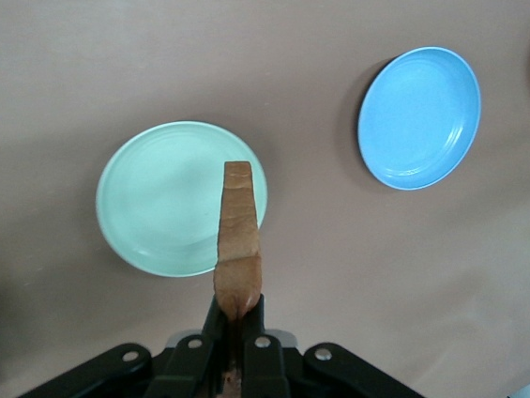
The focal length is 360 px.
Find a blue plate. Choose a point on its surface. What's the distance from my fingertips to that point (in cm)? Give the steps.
Where the fingertips would meet: pixel (237, 314), depth ≈ 16.4 cm
Blue plate: pixel (420, 109), depth ≈ 51.8 cm
Ahead = object depth − fingertip depth = 51.8 − 16.4 = 35.4 cm
Right of the fingertips ≈ 24.0 cm
Down from the fingertips ≈ -15.9 cm
Straight-line distance = √(ahead² + right² + down²) = √(35.4² + 24.0² + (-15.9)²) = 45.6 cm
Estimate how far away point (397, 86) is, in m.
0.495
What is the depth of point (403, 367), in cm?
68.1
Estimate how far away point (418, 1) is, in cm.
47.4
